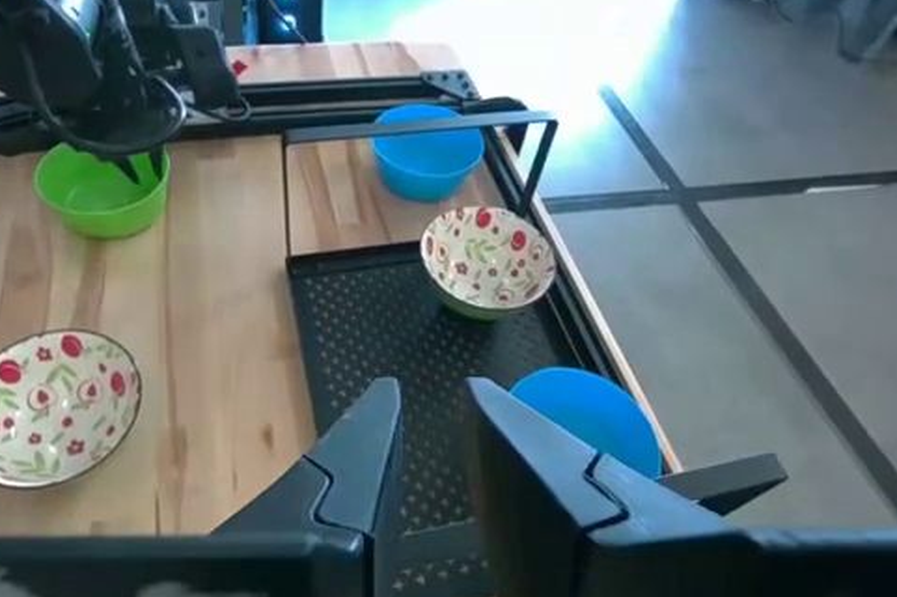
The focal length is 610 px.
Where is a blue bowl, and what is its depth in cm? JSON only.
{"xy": [579, 398], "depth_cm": 46.9}
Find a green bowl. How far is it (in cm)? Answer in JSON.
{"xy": [105, 206], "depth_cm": 59.7}
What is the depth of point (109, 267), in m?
0.555
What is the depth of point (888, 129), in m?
2.409
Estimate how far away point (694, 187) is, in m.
2.072
